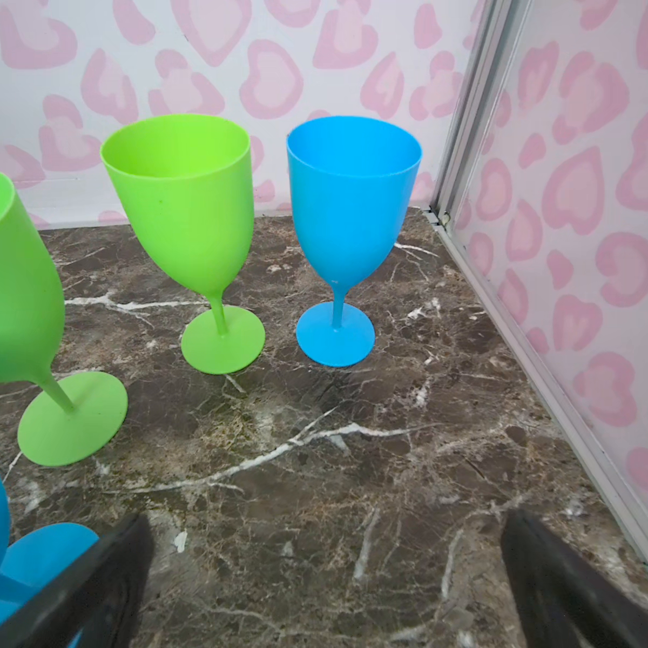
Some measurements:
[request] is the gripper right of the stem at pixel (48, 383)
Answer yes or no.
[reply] Yes.
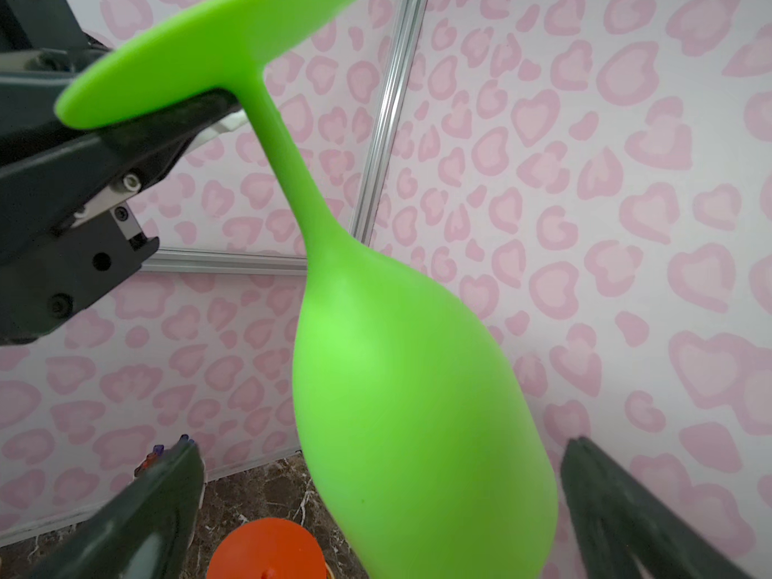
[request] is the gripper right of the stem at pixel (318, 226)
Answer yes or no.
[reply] Yes.
